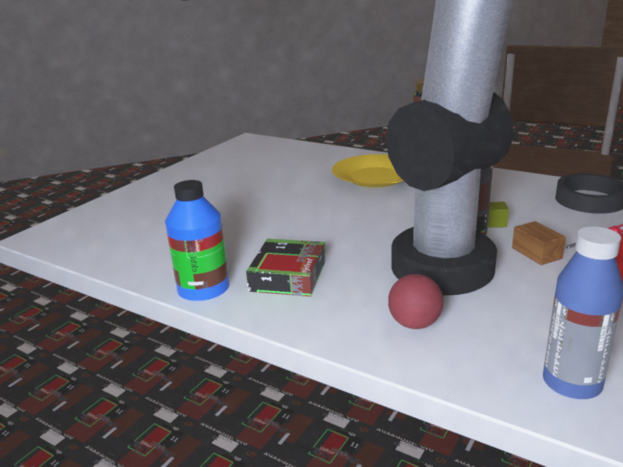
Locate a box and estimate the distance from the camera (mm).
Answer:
(286,267), 661 mm

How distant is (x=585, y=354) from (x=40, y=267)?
0.650 metres

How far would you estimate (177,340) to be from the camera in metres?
2.098

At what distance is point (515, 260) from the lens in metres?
0.704

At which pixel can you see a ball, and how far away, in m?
[415,301], 0.560 m

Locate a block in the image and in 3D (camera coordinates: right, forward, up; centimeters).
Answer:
(538, 243), at (26.3, 68.5, -1.1)

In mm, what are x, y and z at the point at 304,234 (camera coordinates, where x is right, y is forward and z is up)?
(-10, 795, -2)

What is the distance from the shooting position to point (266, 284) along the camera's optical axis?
0.660 m

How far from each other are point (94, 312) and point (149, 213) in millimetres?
1562

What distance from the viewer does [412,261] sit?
0.645m

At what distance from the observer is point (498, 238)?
75.7 cm

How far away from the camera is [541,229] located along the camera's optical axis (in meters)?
0.707

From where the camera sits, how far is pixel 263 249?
703 mm

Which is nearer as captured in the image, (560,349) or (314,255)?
(560,349)

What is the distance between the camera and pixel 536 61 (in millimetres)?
2237

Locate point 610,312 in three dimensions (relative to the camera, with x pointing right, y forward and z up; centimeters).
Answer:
(23.0, 45.5, -6.1)

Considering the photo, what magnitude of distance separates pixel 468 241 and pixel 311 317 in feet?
0.623

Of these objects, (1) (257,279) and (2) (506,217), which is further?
(2) (506,217)

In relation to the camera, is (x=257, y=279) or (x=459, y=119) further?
(x=257, y=279)

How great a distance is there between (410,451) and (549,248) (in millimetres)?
1071
